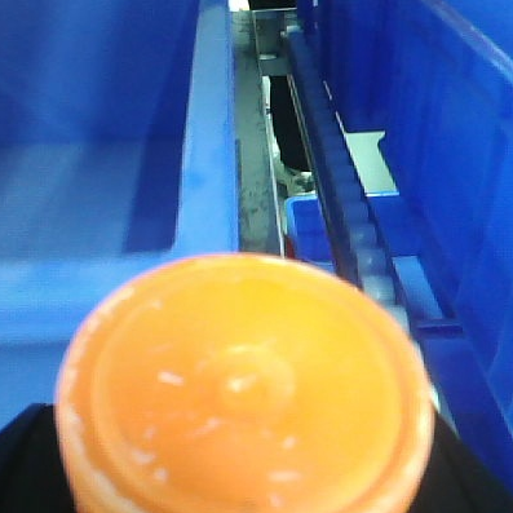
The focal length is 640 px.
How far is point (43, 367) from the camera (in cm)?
18.9
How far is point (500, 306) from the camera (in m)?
0.333
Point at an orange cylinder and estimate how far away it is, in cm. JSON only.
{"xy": [247, 407], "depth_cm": 7.9}
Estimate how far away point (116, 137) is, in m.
0.614
